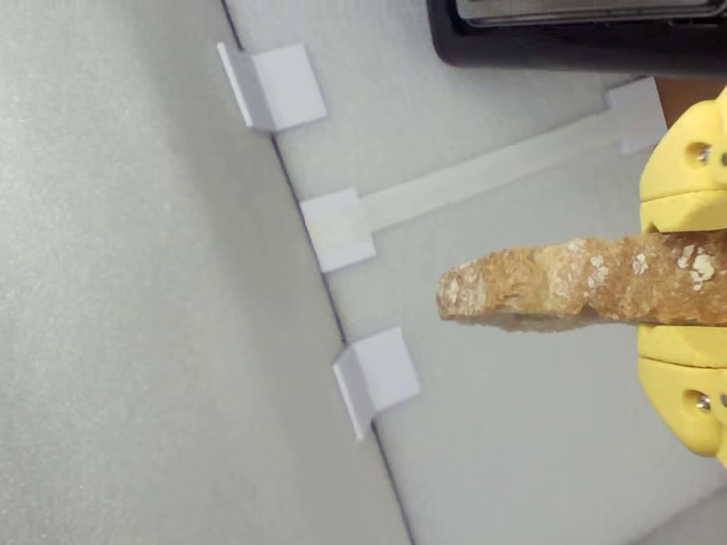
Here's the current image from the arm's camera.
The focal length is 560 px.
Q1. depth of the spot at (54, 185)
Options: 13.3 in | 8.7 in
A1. 13.3 in

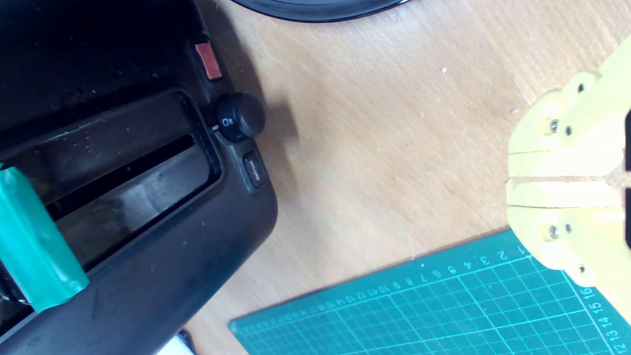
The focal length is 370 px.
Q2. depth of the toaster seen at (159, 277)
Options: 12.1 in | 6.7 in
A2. 6.7 in

